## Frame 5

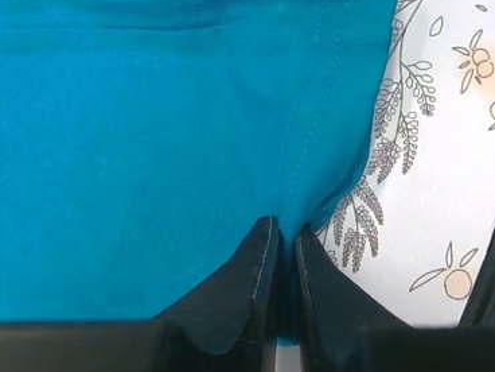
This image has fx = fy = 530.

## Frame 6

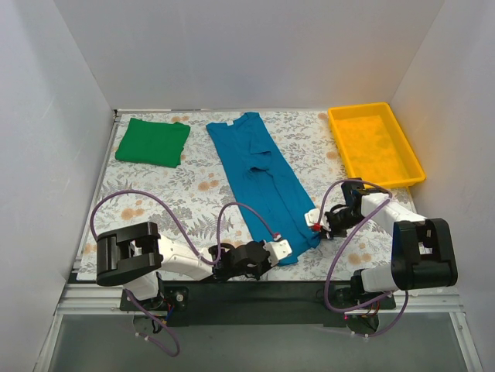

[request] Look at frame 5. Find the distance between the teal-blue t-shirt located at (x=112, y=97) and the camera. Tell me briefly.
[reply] 16.1 cm.
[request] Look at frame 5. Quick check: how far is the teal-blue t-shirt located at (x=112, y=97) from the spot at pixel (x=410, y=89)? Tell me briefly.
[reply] 8.9 cm
